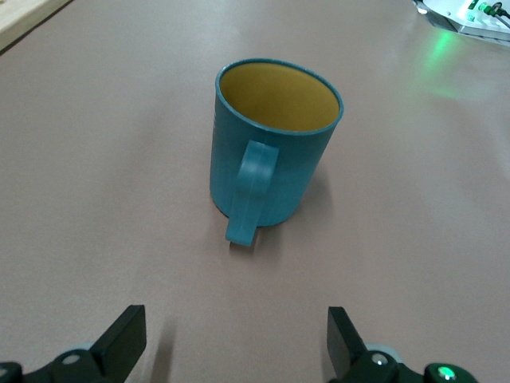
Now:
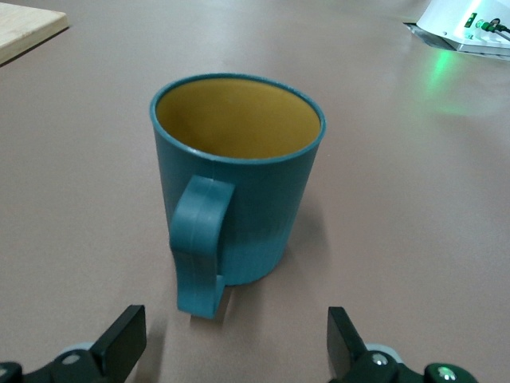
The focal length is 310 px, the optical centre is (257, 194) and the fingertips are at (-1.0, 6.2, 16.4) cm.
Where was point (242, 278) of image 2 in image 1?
[268, 222]
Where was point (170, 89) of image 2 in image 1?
[227, 71]
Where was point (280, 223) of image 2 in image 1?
[301, 181]
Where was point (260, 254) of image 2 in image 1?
[283, 204]
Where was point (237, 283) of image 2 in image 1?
[264, 225]
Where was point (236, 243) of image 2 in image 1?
[270, 194]
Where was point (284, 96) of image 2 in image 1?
[311, 81]
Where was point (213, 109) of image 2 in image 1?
[252, 87]
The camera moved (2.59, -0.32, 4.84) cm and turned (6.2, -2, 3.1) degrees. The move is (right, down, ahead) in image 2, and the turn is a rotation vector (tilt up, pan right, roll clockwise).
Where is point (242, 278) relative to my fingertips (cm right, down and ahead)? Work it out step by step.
Same point in image 1: (268, 222)
Lens distortion: small
With the camera's turn undone = (268, 222) rotated by (-6.2, 2, -3.1) degrees = (282, 255)
Shift in x = 282 - 242 = 40 px
Pixels from centre = 282 - 257 = 25 px
Depth = (focal length × move right - pixels from centre × move ahead) / shift = (310 × 2.59 - 25 × 4.84) / 40 = (802.9 - 121) / 40 = 681.9 / 40 = 17.0 cm
Right of the camera = (x - centre x) × depth / focal length = (242 - 257) × 17.0 / 310 = -0.8 cm
Down from the camera = (y - centre y) × depth / focal length = (278 - 194) × 17.0 / 310 = 4.6 cm
From the fingertips = (right, down, depth) - fingertips = (-0.8, 4.6, 17.0) - (-1.0, 6.2, 16.4) = (0.2, -1.6, 0.6) cm
Between the fingers? maybe
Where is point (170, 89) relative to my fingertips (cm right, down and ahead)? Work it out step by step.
Same point in image 1: (227, 71)
Lens distortion: small
With the camera's turn undone = (227, 71) rotated by (-6.2, 2, -3.1) degrees = (233, 110)
Shift in x = 233 - 170 = 63 px
Pixels from centre = 233 - 257 = -24 px
Depth = (focal length × move right - pixels from centre × move ahead) / shift = (310 × 2.59 - (-24) × 4.84) / 63 = (802.9 - (-116.16)) / 63 = 919.06 / 63 = 14.6 cm
Right of the camera = (x - centre x) × depth / focal length = (170 - 257) × 14.6 / 310 = -4.1 cm
Down from the camera = (y - centre y) × depth / focal length = (89 - 194) × 14.6 / 310 = -4.9 cm
From the fingertips = (right, down, depth) - fingertips = (-4.1, -4.9, 14.6) - (-1.0, 6.2, 16.4) = (-3.1, -11.1, -1.8) cm
Between the fingers? no
